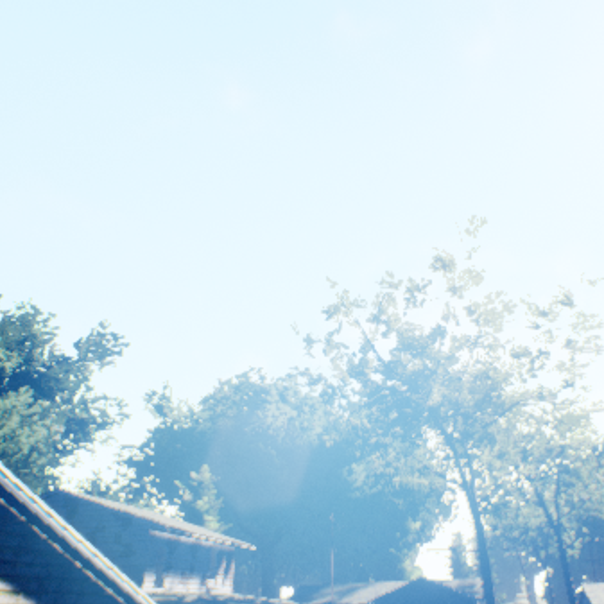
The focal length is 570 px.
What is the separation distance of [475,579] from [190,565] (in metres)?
42.2

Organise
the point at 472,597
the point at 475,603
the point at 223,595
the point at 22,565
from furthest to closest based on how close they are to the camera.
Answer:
the point at 475,603 → the point at 472,597 → the point at 223,595 → the point at 22,565

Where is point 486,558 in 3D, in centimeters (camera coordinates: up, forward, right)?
(-1471, 3018, 1055)

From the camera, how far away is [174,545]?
3003cm

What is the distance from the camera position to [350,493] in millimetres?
73380

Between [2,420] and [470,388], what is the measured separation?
92.5ft

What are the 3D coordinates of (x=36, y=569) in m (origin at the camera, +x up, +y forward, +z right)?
(-5.20, 11.32, -4.96)

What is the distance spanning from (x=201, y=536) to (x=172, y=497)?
50301mm

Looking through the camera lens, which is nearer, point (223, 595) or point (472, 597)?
point (223, 595)

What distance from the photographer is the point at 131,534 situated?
1120 inches

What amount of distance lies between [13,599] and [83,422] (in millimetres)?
37955

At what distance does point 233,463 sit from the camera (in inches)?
3143

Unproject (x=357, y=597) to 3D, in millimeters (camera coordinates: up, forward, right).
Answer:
(-32574, 59431, 6277)

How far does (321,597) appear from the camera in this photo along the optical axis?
60.9 meters

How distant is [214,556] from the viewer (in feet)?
120

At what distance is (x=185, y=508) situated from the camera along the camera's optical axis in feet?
204

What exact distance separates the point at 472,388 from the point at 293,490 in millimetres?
52935

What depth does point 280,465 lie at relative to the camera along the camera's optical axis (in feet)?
247

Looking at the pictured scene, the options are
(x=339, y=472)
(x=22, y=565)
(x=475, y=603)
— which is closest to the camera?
(x=22, y=565)

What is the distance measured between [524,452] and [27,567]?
172 feet

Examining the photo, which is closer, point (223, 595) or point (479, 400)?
point (479, 400)

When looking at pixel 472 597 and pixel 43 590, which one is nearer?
pixel 43 590

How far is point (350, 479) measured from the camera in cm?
7398
